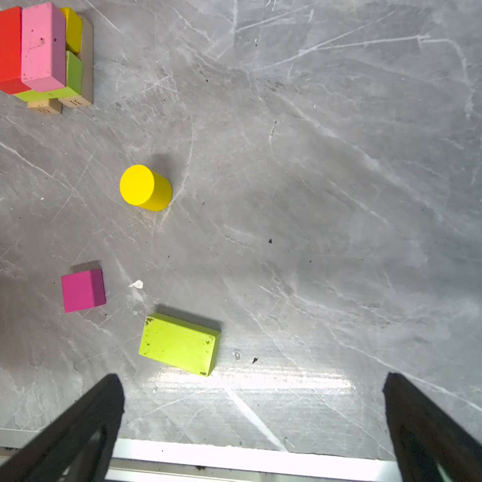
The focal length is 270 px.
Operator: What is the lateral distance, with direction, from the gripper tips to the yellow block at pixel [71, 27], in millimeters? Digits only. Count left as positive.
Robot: 157
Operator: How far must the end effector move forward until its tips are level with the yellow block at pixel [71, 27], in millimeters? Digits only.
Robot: 230
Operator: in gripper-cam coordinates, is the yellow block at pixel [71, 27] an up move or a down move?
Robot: up
